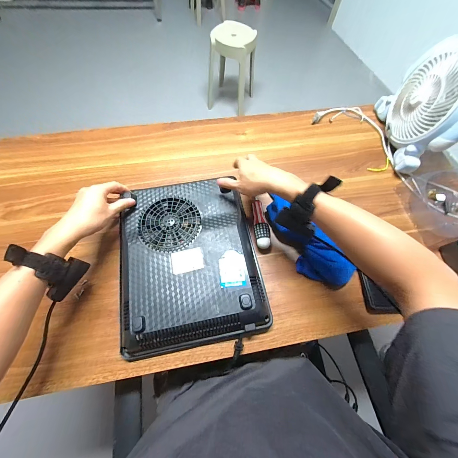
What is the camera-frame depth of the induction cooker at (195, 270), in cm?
42.9
